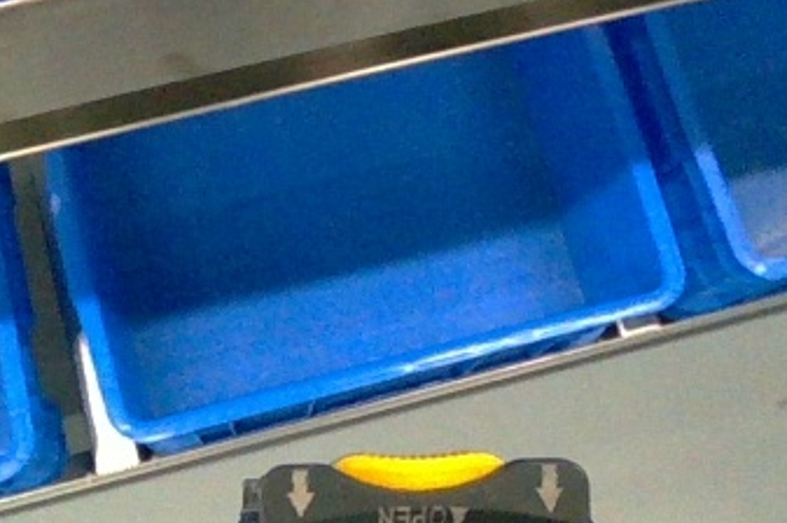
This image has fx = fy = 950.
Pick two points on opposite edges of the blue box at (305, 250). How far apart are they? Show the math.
Actual size ≈ 41.2 cm
Endpoints: (78, 310), (647, 160)
Apparent size = √((647 − 78)² + (310 − 160)²) = 588 px
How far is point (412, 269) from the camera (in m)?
0.795
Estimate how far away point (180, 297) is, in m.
0.786
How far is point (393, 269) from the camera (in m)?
0.795
